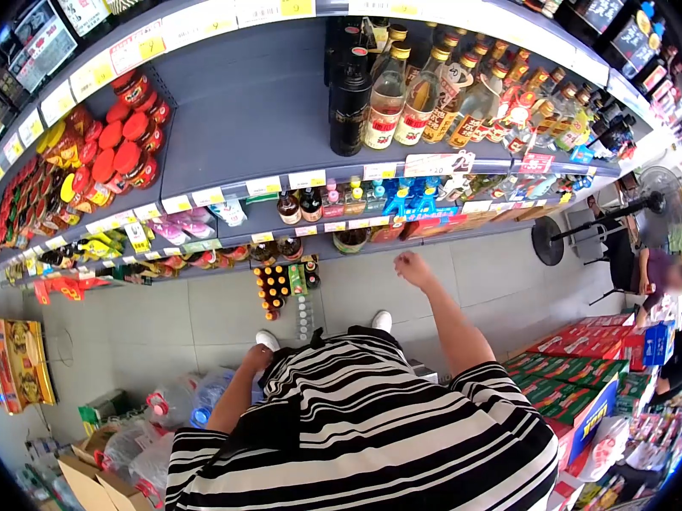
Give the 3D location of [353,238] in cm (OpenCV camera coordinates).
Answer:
(4.7, -6.7, 102.2)

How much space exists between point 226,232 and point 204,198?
14.42 inches

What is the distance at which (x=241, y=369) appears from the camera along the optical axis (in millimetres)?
515

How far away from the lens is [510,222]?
1.367 m

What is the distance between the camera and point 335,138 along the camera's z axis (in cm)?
48.5

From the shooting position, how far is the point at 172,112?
53.1 centimetres

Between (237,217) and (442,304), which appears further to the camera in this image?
(237,217)

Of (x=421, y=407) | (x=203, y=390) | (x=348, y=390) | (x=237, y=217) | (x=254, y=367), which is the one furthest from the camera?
(x=203, y=390)

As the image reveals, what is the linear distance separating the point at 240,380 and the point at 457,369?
0.443m

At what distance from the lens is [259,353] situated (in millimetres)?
618

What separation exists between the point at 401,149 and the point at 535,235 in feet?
5.119

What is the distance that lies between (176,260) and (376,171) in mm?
1006

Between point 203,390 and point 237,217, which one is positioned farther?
point 203,390

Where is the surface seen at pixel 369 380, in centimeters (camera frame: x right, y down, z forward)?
(3.8, 16.8, 32.1)

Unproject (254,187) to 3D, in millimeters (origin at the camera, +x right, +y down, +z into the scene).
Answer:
(-185, -146, 526)

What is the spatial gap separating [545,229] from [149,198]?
2.197 metres

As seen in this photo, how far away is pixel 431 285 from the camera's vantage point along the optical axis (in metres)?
0.525

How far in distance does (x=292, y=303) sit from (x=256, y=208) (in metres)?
0.598

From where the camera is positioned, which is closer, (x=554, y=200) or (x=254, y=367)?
(x=254, y=367)

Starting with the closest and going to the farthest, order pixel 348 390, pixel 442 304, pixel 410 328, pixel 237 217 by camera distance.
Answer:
pixel 348 390, pixel 442 304, pixel 237 217, pixel 410 328

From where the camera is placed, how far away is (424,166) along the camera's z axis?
0.545 m

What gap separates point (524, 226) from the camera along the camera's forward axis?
4.560ft

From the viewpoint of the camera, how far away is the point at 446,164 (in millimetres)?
551
